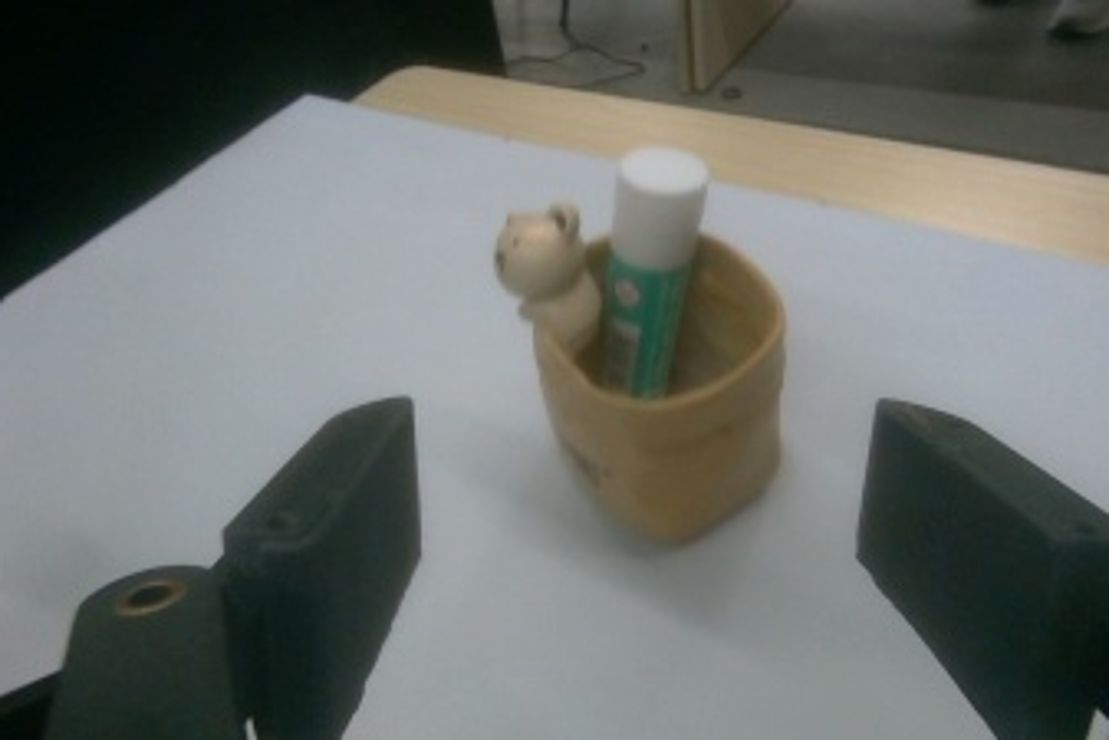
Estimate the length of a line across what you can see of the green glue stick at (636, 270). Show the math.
True size ≈ 2.4 cm
Edges: (607, 267), (688, 277)
Size in pixels = √((688 - 607)² + (277 - 267)²) = 82 px
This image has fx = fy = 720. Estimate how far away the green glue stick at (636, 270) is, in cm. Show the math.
Distance = focal length · true size / size in pixels = 720 · 2.4 / 82 = 21.1 cm
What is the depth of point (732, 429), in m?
0.201
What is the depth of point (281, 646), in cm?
6.8
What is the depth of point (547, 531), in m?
0.255
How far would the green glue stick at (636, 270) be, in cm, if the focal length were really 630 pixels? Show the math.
Distance = focal length · true size / size in pixels = 630 · 2.4 / 82 = 18.4 cm
